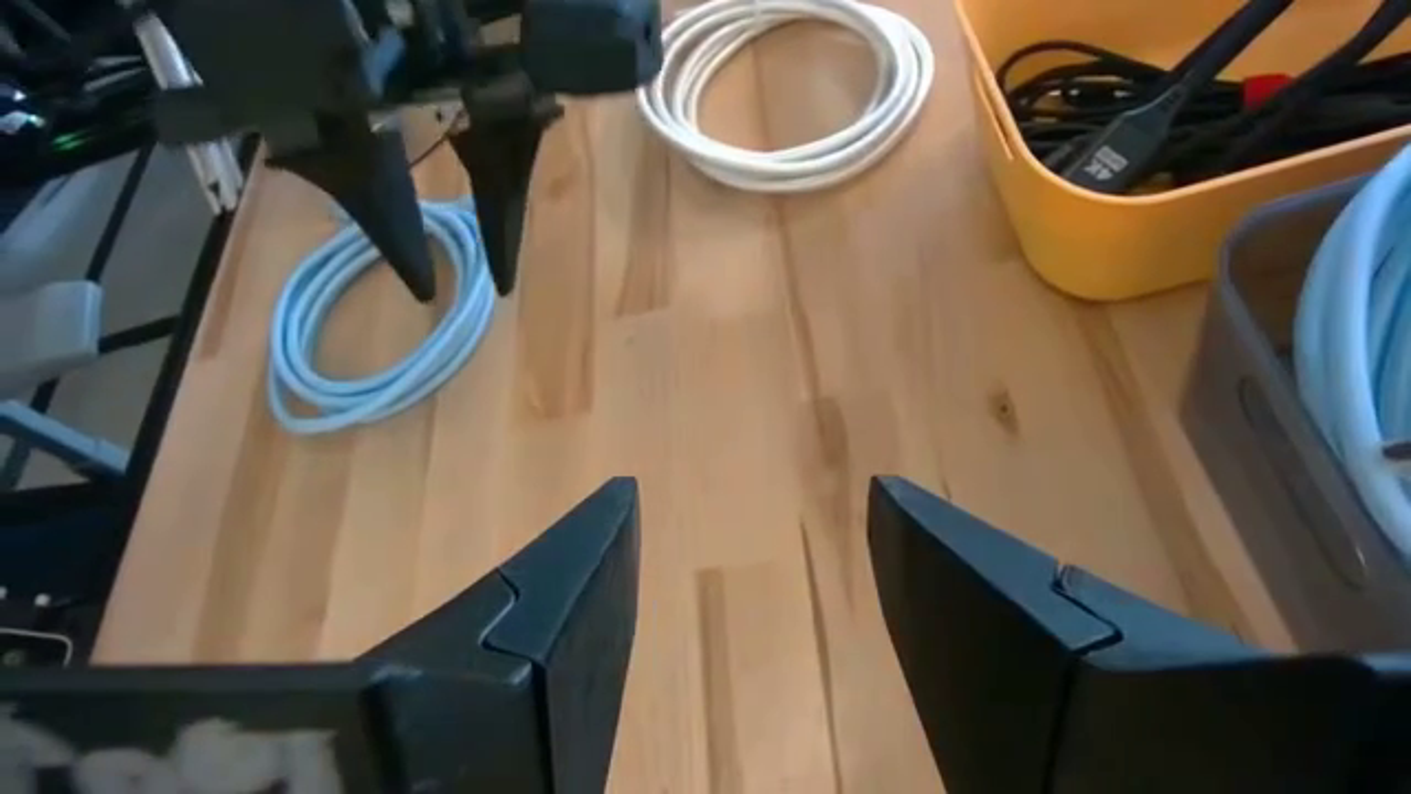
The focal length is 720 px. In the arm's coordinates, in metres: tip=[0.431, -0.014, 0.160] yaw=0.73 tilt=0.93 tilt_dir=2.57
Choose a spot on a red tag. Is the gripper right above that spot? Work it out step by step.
Red tag: at (1266, 84)
Where the gripper would land: (895, 679)
Offset right in the image ≈ 0.171 m
Offset up in the image ≈ 0.204 m
Image right, in the arm's axes = (cos(yaw), sin(yaw)) = (cos(0.73), sin(0.73)) = (0.745, 0.667)
Image up, in the arm's axes = (-sin(yaw), cos(yaw)) = (-0.667, 0.745)
Move = offset right * image right + offset up * image up = 0.171 * (0.745, 0.667) + 0.204 * (-0.667, 0.745) = (-0.009, 0.266) m
Goal = tip + move = (0.431, -0.014) + (-0.009, 0.266) = (0.422, 0.252) m
Length of the move = sqrt((-0.009)^2 + 0.266^2) = 0.266 m
Lined up (within 0.02 m)? 0.266 >= 0.02, so no
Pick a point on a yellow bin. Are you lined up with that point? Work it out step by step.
Yellow bin: at (1114, 245)
Where the gripper would land: (895, 679)
Offset right in the image ≈ 0.093 m
Offset up in the image ≈ 0.123 m
Image right, in the arm's axes = (cos(yaw), sin(yaw)) = (cos(0.73), sin(0.73)) = (0.745, 0.667)
Image up, in the arm's axes = (-sin(yaw), cos(yaw)) = (-0.667, 0.745)
Move = offset right * image right + offset up * image up = 0.093 * (0.745, 0.667) + 0.123 * (-0.667, 0.745) = (-0.013, 0.154) m
Goal = tip + move = (0.431, -0.014) + (-0.013, 0.154) = (0.418, 0.140) m
Length of the move = sqrt((-0.013)^2 + 0.154^2) = 0.155 m
Lined up (within 0.02 m)? 0.155 >= 0.02, so no
